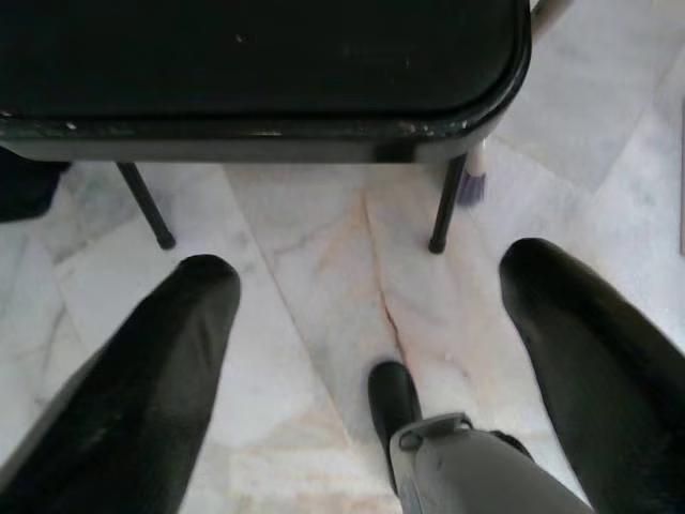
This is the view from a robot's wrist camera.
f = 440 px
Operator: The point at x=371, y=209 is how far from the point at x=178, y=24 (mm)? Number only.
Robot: 432
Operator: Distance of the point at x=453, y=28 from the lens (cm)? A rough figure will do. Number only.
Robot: 25
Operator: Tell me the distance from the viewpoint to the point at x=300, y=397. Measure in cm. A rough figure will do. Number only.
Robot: 64
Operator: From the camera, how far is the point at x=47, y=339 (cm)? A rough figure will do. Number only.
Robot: 67
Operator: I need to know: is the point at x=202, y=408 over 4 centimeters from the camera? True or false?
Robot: True
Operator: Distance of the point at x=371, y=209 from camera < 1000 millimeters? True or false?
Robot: True
